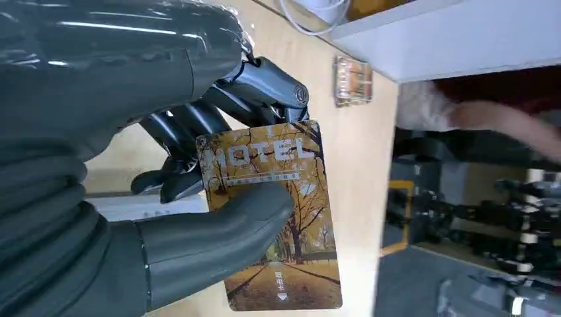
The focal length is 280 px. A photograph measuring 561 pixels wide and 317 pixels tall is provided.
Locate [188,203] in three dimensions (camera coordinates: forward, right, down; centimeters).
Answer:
(24.0, -8.2, 3.7)

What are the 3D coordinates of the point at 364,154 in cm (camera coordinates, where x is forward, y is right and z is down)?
(46.1, 12.8, -0.9)

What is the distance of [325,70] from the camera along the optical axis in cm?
37.2

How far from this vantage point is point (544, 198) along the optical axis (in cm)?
170.4

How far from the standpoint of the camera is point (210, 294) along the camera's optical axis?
0.900 feet

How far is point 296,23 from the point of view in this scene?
0.322 m

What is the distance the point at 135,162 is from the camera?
21.5 cm

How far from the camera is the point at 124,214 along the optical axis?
0.671 ft

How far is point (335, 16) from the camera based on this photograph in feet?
1.206

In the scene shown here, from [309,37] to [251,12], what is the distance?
3.56 inches

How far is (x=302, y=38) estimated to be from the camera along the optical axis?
0.338 m

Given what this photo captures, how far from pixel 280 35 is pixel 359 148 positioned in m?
0.218
